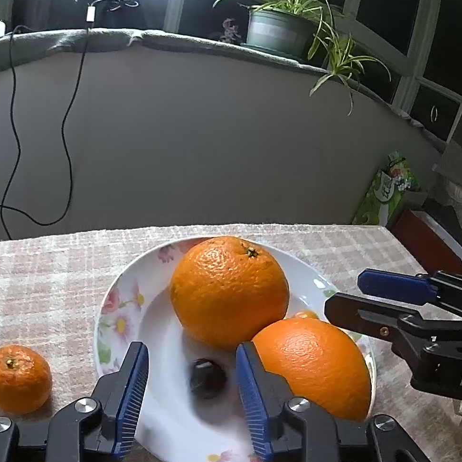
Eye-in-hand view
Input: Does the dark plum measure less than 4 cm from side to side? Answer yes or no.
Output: yes
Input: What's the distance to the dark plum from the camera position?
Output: Its depth is about 15.3 cm.
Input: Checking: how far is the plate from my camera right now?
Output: Roughly 17.1 cm.
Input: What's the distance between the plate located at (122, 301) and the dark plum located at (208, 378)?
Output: Estimated: 6.7 cm.
